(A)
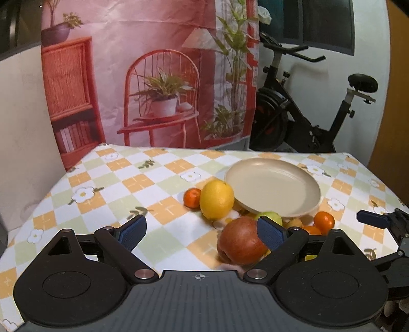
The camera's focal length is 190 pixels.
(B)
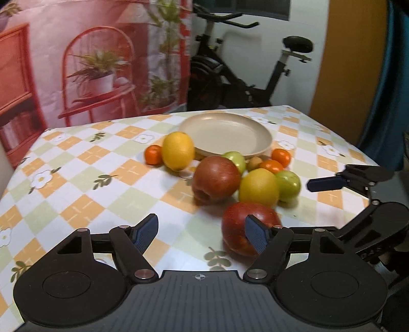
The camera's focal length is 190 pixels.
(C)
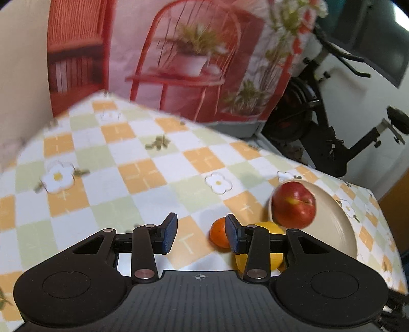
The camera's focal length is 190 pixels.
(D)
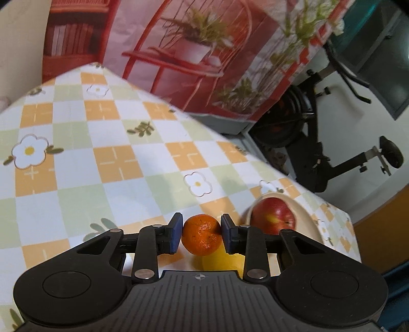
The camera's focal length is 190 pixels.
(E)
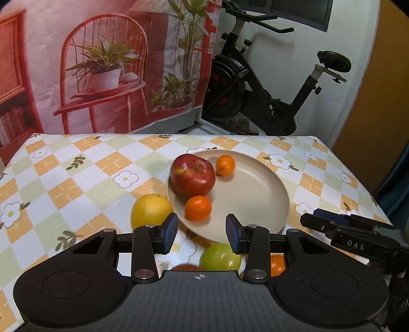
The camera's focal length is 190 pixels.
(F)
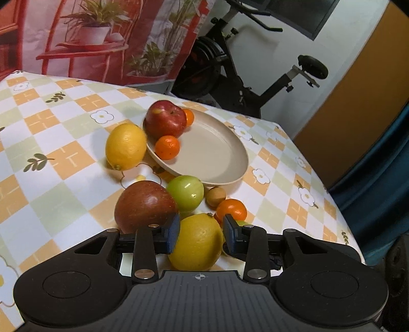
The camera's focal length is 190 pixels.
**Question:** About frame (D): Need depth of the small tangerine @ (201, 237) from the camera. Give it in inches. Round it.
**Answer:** Seen from the camera, the small tangerine @ (201, 237) lies at a depth of 6in.

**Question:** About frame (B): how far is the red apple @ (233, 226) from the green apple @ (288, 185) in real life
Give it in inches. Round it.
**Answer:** The Euclidean distance from the green apple @ (288, 185) to the red apple @ (233, 226) measures 5in.

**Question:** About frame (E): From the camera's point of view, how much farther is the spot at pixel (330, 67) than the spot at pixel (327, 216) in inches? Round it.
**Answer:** Subtracting the depth of the spot at pixel (327, 216) from that of the spot at pixel (330, 67) gives 20in.

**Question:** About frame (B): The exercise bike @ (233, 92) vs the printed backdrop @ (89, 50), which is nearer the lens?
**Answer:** Looking at the exercise bike @ (233, 92) and the printed backdrop @ (89, 50), the camera sits closer to the printed backdrop.

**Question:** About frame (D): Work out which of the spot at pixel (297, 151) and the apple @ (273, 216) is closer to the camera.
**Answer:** Of the spot at pixel (297, 151) and the apple @ (273, 216), the shallower in depth is the apple @ (273, 216).

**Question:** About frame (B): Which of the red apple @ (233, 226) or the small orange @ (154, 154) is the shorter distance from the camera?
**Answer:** Comparing how far the red apple @ (233, 226) and the small orange @ (154, 154) are from the camera, the nearer is the red apple.

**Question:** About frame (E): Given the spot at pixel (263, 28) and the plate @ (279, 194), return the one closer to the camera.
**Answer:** Between the plate @ (279, 194) and the spot at pixel (263, 28), the nearer to the camera turns out to be the plate @ (279, 194).

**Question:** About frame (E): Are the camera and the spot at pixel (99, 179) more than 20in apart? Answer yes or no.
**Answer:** no

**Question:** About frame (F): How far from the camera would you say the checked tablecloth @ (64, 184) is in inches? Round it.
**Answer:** In camera coordinates, the checked tablecloth @ (64, 184) has a depth of 8in.

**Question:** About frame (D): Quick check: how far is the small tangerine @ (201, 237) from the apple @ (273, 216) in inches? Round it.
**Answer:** The distance of the small tangerine @ (201, 237) from the apple @ (273, 216) is about 5in.

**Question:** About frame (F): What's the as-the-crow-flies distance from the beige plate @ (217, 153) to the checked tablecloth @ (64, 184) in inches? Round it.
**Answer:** The vector from the beige plate @ (217, 153) to the checked tablecloth @ (64, 184) has a length of 10in.

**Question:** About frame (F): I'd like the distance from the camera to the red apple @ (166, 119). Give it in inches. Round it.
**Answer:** The z-distance from the camera to the red apple @ (166, 119) is 11in.

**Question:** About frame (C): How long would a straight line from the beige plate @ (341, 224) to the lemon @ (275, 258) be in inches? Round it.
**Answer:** Measured point to point, the beige plate @ (341, 224) and the lemon @ (275, 258) are 8in apart.

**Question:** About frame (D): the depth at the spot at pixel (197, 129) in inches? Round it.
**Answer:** Along the camera's viewing axis, the spot at pixel (197, 129) is 14in out.

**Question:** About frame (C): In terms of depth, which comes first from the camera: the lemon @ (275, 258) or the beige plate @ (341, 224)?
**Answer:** Between the beige plate @ (341, 224) and the lemon @ (275, 258), the nearer to the camera turns out to be the lemon.

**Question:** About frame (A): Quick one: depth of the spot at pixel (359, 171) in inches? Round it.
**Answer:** The camera sees the spot at pixel (359, 171) at a depth of 17in.

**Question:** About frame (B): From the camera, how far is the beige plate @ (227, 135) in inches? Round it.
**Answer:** The scene depth at the beige plate @ (227, 135) is 16in.

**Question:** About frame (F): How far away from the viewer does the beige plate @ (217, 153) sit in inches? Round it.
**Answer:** The distance from the camera to the beige plate @ (217, 153) comes out to 14in.

